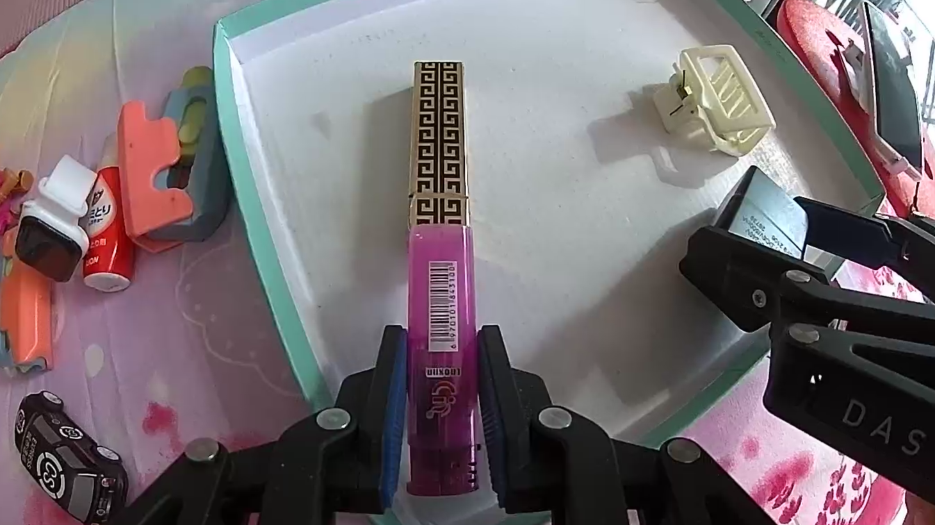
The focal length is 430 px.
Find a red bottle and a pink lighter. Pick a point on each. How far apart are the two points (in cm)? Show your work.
Red bottle: pixel (108, 264), depth: about 13.4 cm
Pink lighter: pixel (440, 242), depth: about 13.1 cm
Gap across the image: about 13.3 cm
Depth gap = 13.4 - 13.1 = 0.3 cm
Total distance = sqrt(gap across the image^2 + depth gap^2) = sqrt(13.3^2 + 0.3^2) = 13.3 cm
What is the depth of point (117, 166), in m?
0.15
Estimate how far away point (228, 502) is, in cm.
5.9
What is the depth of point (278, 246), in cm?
14.9
